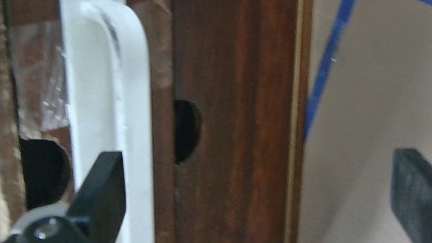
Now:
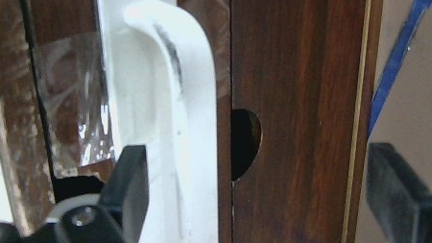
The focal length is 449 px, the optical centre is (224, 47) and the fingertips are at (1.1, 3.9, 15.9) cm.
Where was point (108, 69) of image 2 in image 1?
[67, 52]
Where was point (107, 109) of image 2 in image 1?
[64, 84]
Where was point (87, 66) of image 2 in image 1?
[50, 47]
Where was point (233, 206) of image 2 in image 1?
[177, 188]
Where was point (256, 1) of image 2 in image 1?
[195, 9]
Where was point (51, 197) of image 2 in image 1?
[17, 153]
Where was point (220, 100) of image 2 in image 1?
[163, 89]
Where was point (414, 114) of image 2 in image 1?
[340, 118]
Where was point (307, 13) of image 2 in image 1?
[242, 24]
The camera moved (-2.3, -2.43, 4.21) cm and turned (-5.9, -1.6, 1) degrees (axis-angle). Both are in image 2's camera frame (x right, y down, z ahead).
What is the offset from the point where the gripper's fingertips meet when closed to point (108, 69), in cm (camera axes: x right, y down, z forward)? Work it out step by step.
In image 1: (67, 52)
Lens distortion: small
Corrected for the turn = (67, 52) rotated by (5.9, 1.6, -1) degrees = (80, 8)
Parallax in y = 8 - 69 = -61 px
Pixels from centre = 8 - 47 = -39 px
Depth = (focal length * move down - pixels from centre * move ahead) / parallax = (449 * (-2.43) - (-39) * 4.21) / (-61) = (-1091.07 - (-164.19)) / (-61) = -926.88 / (-61) = 15.2 cm
Right of the camera = (x - centre x) * depth / focal length = (108 - 224) * 15.2 / 449 = -3.9 cm
Down from the camera = (y - centre y) * depth / focal length = (69 - 47) * 15.2 / 449 = 0.7 cm
Offset = (right, down, depth) - fingertips = (-3.9, 0.7, 15.2) - (1.1, 3.9, 15.9) = (-5.0, -3.2, -0.7) cm
Between the fingers? no
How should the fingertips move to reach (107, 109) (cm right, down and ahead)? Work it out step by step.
In image 1: (64, 84)
Lens distortion: small
Corrected for the turn = (64, 84) rotated by (5.9, 1.6, -1) degrees = (79, 40)
Parallax in y = 40 - 109 = -69 px
Pixels from centre = 40 - 47 = -7 px
Depth = (focal length * move down - pixels from centre * move ahead) / parallax = (449 * (-2.43) - (-7) * 4.21) / (-69) = (-1091.07 - (-29.47)) / (-69) = -1061.6 / (-69) = 15.4 cm
Right of the camera = (x - centre x) * depth / focal length = (107 - 224) * 15.4 / 449 = -4.0 cm
Down from the camera = (y - centre y) * depth / focal length = (109 - 47) * 15.4 / 449 = 2.1 cm
Offset = (right, down, depth) - fingertips = (-4.0, 2.1, 15.4) - (1.1, 3.9, 15.9) = (-5.1, -1.8, -0.5) cm
Between the fingers? no
